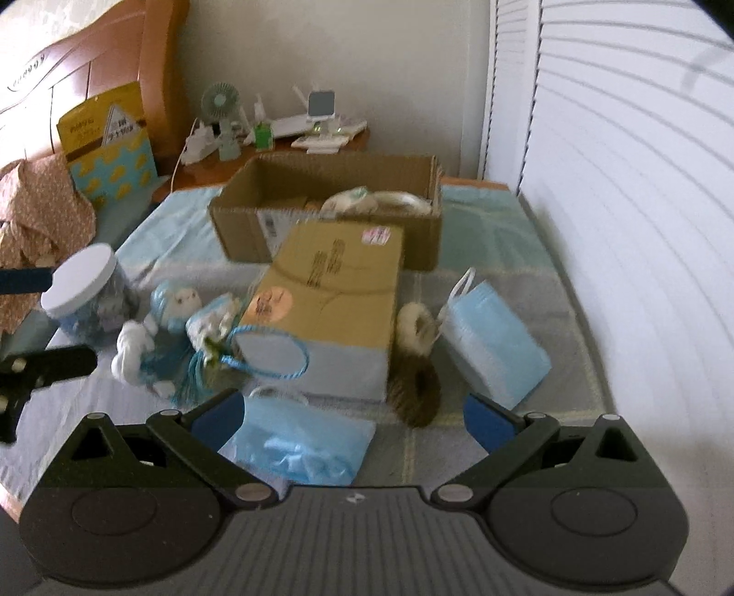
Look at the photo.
(1) How much is the width of the box at (327, 290)?
Solution: 93 mm.
(2) Which is at less depth: the box at (327, 290) or the blue face mask at (297, 441)?
Solution: The blue face mask.
